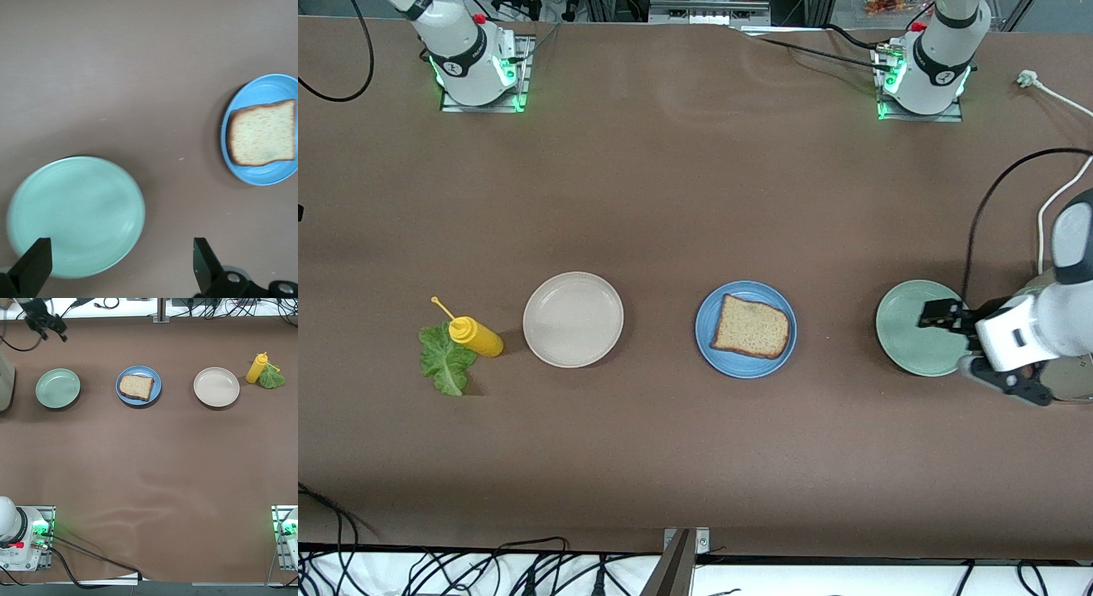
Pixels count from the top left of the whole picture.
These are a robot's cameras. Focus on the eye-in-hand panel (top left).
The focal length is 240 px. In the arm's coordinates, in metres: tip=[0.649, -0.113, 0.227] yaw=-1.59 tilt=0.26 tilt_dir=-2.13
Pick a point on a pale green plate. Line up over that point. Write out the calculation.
Pale green plate: pixel (75, 215)
Where the gripper would land: (100, 163)
Offset right in the picture ≈ -0.045 m
Offset up in the picture ≈ -0.087 m
Picture right, in the arm's axes = (cos(yaw), sin(yaw)) = (cos(-1.59), sin(-1.59)) = (-0.019, -1.000)
Picture up, in the arm's axes = (-sin(yaw), cos(yaw)) = (1.000, -0.019)
Move = offset right × picture right + offset up × picture up = -0.045 × (-0.019, -1.000) + (-0.087) × (1.000, -0.019) = (-0.086, 0.047) m
Target = tip + move = (0.649, -0.113) + (-0.086, 0.047) = (0.563, -0.066) m
Length of the move = √((-0.086)² + 0.047²) = 0.098 m
Lined up before moving (within 0.02 m)? 0.098 ≥ 0.02, so no
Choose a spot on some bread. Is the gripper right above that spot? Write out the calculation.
Bread: pixel (263, 133)
Where the gripper would land: (100, 163)
Offset right in the picture ≈ 0.292 m
Offset up in the picture ≈ 0.030 m
Picture right, in the arm's axes = (cos(yaw), sin(yaw)) = (cos(-1.59), sin(-1.59)) = (-0.019, -1.000)
Picture up, in the arm's axes = (-sin(yaw), cos(yaw)) = (1.000, -0.019)
Move = offset right × picture right + offset up × picture up = 0.292 × (-0.019, -1.000) + 0.030 × (1.000, -0.019) = (0.024, -0.293) m
Target = tip + move = (0.649, -0.113) + (0.024, -0.293) = (0.673, -0.406) m
Length of the move = √(0.024² + (-0.293)²) = 0.294 m
Lined up (within 0.02 m)? 0.294 ≥ 0.02, so no
